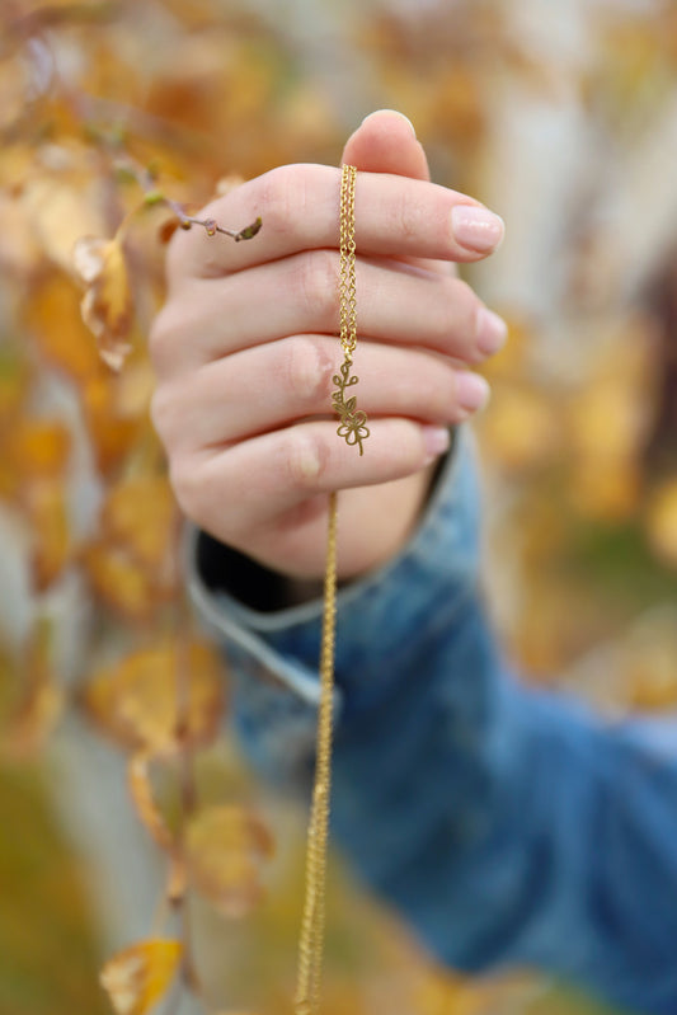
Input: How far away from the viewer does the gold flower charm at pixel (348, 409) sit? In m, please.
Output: 0.303 m
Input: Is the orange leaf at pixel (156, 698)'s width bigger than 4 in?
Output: No
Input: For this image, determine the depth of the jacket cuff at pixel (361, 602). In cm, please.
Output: 38.2 cm
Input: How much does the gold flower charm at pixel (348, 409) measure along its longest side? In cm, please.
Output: 2.1 cm
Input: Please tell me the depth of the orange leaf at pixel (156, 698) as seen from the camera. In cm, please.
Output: 38.4 cm
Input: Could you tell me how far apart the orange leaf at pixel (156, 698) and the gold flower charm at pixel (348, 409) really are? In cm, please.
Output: 12.4 cm
